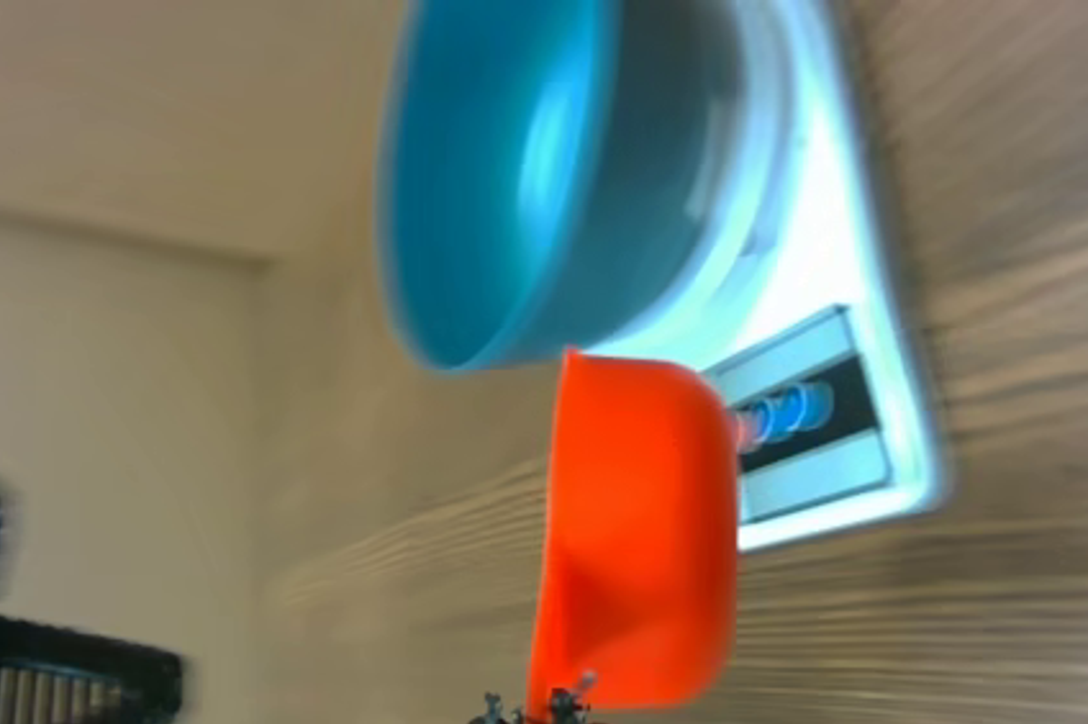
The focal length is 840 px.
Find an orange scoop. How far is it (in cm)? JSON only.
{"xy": [637, 604], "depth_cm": 11.6}
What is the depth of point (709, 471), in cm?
12.3
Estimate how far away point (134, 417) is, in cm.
91.1
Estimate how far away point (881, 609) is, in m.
0.25
